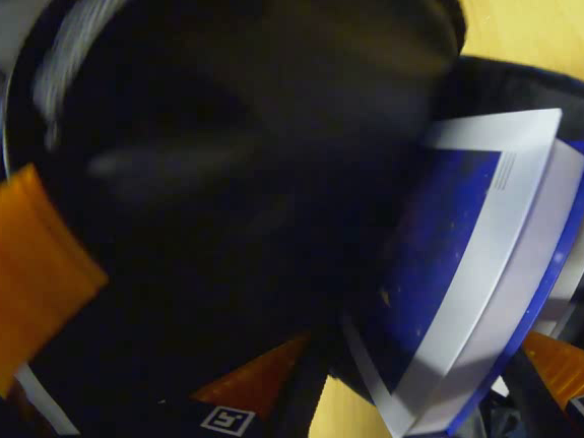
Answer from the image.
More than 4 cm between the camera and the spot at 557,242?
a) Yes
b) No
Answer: a
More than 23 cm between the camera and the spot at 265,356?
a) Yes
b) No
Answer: b
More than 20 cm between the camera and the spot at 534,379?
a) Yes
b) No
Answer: b
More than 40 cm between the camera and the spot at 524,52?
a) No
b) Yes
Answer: a
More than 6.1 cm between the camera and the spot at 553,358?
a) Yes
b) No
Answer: a
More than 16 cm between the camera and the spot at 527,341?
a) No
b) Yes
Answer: a
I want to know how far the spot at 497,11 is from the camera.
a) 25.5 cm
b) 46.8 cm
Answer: a
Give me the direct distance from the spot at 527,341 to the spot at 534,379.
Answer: 2.9 cm.
